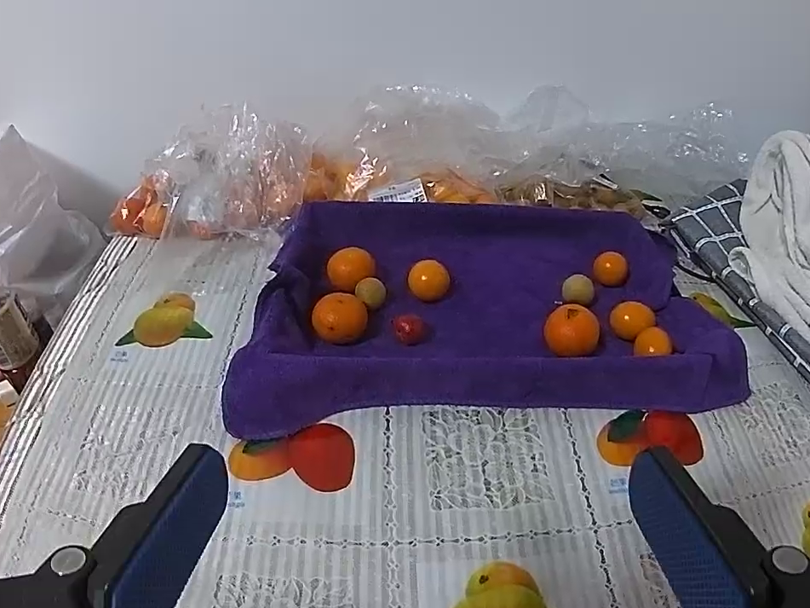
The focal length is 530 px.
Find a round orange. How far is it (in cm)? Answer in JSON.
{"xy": [571, 331], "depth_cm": 37.3}
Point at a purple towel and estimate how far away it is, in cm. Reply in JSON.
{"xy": [510, 257], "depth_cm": 48.8}
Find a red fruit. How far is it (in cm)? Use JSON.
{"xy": [675, 431], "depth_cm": 34.4}
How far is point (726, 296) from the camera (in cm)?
46.9
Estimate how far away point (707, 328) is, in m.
0.37
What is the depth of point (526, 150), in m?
0.53
